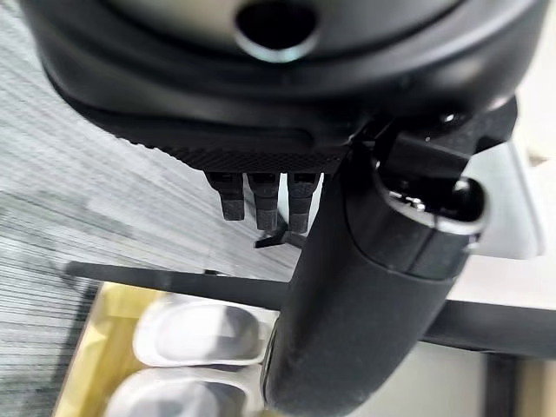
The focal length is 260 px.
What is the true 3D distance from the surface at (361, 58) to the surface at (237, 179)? Around 8.8 centimeters, point to point.
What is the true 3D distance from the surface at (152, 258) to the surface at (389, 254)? Around 68.7 centimeters, point to point.
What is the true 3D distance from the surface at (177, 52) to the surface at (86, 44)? Around 1.6 centimeters, point to point.
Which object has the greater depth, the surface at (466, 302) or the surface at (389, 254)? The surface at (466, 302) is the more distant one.
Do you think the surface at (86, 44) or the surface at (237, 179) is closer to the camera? Looks like the surface at (86, 44).
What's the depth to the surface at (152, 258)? I'd estimate 64.1 centimeters.
